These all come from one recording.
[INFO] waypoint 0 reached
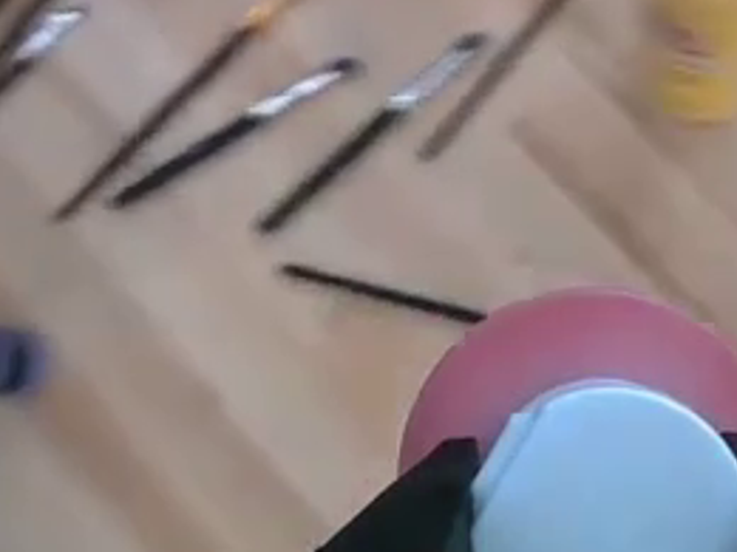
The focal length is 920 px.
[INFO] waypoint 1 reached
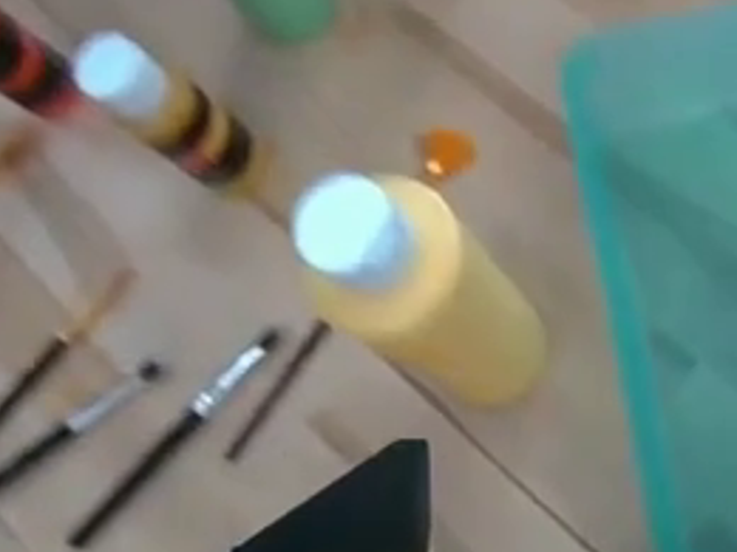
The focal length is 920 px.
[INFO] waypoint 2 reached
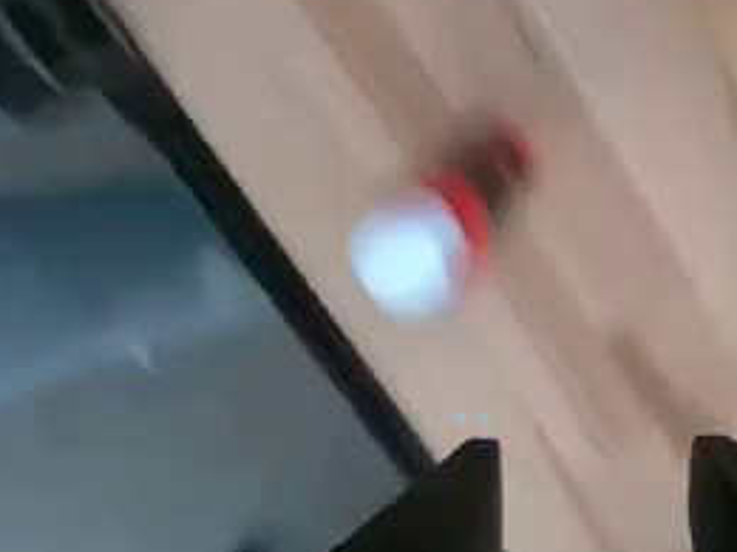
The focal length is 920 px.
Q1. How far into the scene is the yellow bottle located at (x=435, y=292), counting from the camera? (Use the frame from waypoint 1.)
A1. Depth: 26.1cm.

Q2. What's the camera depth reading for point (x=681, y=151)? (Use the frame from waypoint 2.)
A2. Close to 31.1cm.

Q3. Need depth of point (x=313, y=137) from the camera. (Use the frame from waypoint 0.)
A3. 44.0cm.

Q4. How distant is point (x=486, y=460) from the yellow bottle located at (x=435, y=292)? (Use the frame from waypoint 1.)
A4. Approximately 14.2cm.

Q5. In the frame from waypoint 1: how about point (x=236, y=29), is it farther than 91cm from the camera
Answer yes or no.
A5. No.

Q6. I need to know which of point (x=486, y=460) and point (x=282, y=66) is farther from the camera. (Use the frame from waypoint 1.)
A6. Point (x=282, y=66) is more distant.

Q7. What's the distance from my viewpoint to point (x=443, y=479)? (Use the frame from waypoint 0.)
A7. Point (x=443, y=479) sits about 9.0cm away.

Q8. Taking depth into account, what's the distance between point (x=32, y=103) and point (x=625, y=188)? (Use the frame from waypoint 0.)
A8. ~29.0cm

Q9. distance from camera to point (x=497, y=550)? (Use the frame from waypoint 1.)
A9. 36.8cm from the camera.

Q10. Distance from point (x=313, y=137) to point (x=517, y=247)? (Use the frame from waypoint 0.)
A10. Somewhere around 10.9cm.

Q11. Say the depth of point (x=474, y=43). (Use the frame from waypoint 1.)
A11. It's roughly 43.8cm from the lens.

